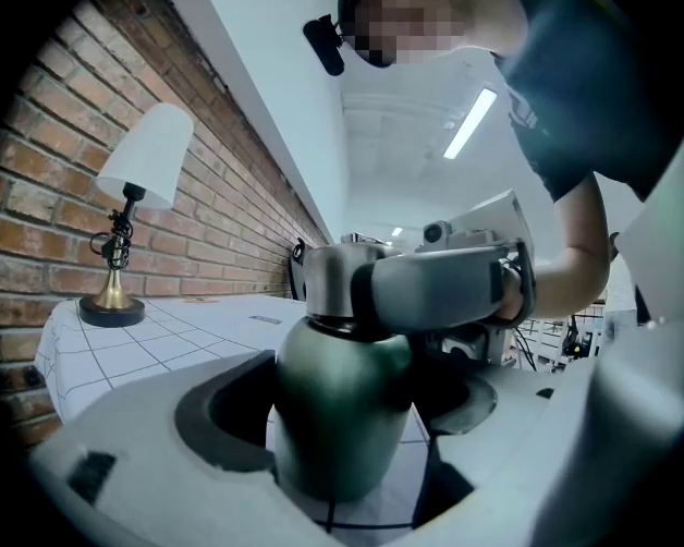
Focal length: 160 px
(1) Is the dark green bottle at (333, 409) nearer the camera than the spot at pixel (369, 137), or is it the reverse? Tell me briefly.
Solution: Closer: the dark green bottle at (333, 409)
(2) Is distance camera to the spot at pixel (263, 357) smaller than 0.2m? (Y/N)
Solution: Y
(3) Let me know the depth of the spot at pixel (377, 213). (in m) Answer in a sentence.
Solution: It's about 3.06m away.
